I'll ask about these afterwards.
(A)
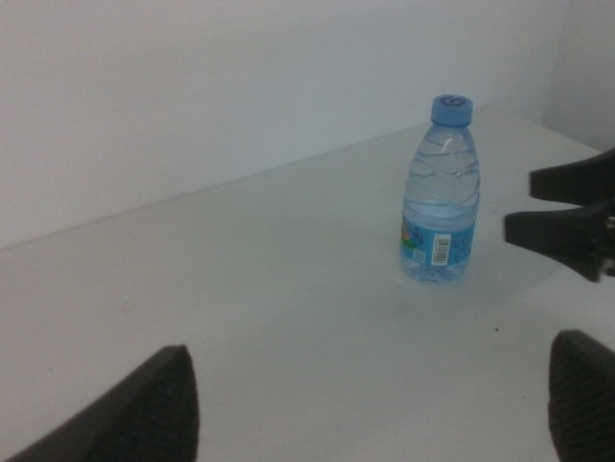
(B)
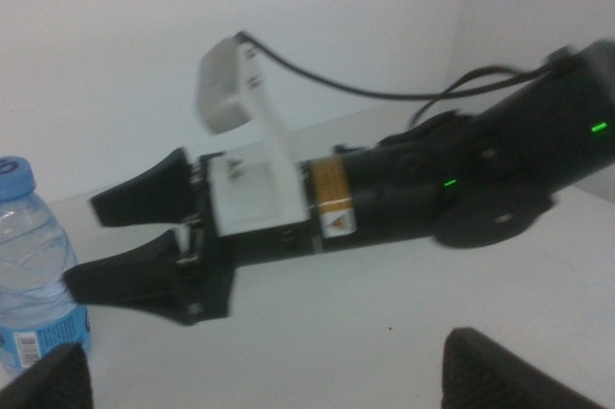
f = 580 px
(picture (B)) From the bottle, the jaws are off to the right as seen in the photo.
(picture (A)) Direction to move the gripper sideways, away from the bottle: left.
